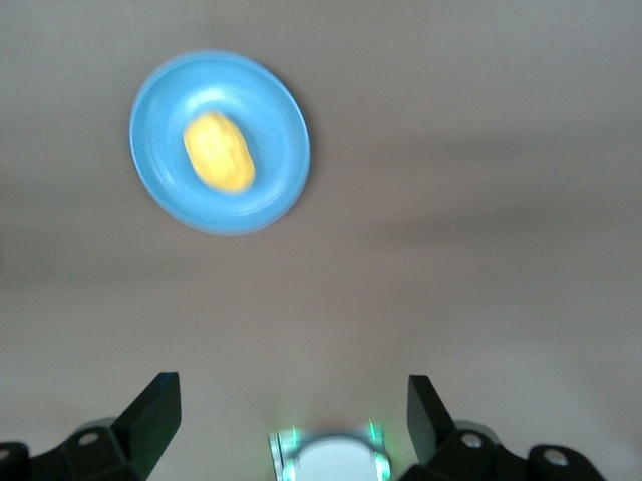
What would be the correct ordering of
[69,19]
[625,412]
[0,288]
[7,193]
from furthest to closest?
[625,412] → [0,288] → [7,193] → [69,19]

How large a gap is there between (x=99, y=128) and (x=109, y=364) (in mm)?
351

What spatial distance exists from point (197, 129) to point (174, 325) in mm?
295

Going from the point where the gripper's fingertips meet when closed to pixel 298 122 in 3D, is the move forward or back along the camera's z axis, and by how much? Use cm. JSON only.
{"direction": "forward", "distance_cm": 26.9}

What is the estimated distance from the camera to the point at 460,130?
1.500ft

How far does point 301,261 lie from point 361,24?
28.9 centimetres

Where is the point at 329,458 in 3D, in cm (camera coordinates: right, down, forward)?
(1.0, 35.1, 62.4)

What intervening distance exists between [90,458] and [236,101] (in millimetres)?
393

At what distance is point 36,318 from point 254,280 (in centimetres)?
32.0

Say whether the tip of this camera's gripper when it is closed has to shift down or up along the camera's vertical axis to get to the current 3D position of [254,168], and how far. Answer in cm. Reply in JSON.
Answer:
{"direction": "up", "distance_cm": 14.4}

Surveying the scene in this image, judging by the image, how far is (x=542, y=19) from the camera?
41.3 cm

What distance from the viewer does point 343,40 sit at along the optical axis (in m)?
0.416

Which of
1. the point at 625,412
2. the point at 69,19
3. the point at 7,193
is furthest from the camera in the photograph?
the point at 625,412

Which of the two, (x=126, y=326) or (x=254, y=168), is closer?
(x=254, y=168)

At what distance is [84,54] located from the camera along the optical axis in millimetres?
415

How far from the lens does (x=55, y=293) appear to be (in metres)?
0.532

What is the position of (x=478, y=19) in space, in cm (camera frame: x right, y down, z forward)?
(16.6, -23.8, 41.1)

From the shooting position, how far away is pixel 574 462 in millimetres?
93

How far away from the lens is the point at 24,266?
51.4 cm

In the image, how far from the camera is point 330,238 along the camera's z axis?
50.9 cm

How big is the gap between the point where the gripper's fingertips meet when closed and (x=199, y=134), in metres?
0.319

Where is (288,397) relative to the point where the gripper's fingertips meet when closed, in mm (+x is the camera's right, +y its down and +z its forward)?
(-45, 189, 454)

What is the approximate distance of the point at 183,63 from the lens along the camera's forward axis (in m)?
0.401

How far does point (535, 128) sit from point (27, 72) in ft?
1.899

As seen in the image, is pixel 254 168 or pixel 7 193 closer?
pixel 254 168

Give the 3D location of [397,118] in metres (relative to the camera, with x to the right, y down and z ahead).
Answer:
(0.086, -0.143, 0.450)

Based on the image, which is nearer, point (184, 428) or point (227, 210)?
point (227, 210)
